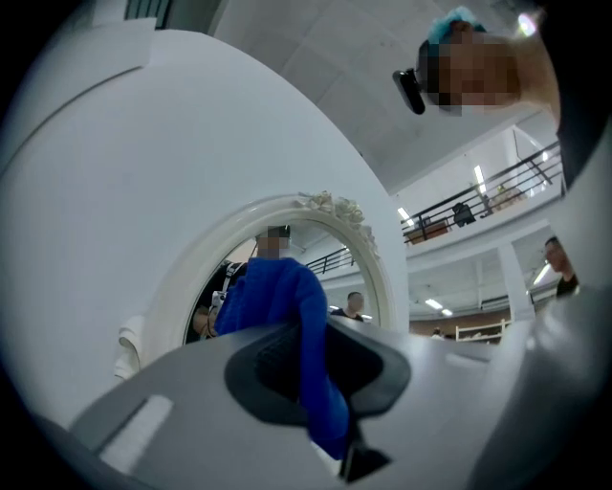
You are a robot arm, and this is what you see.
<question>Work out how far point (236, 242) is from the camera's viewpoint. Roughly is fine. Spell it out.</question>
<answer>twenty-two centimetres</answer>
<question>Give the depth of point (324, 342) relative to the camera. Roughly is fine. Spell it out.</question>
<answer>nine centimetres</answer>
<question>point (341, 237) or point (254, 192) nearer to camera</question>
<answer>point (254, 192)</answer>
<question>Give me the depth of point (411, 265). Roughly is fine. Spell it out.</question>
<answer>two hundred thirty-two centimetres</answer>
<question>Is point (426, 259) nearer to the point the photo was taken from than point (192, 236)? Return a boolean.</question>
<answer>false</answer>
